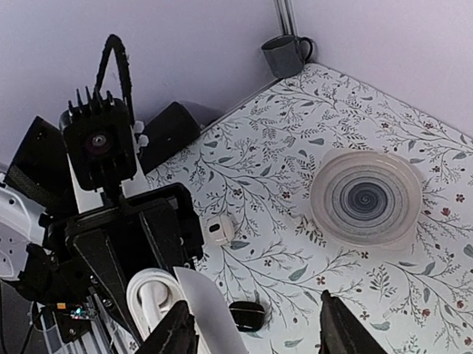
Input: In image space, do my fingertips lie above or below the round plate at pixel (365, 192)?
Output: Below
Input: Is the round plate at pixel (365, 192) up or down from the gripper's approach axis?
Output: Down
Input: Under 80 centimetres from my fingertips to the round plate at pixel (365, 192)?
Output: Yes
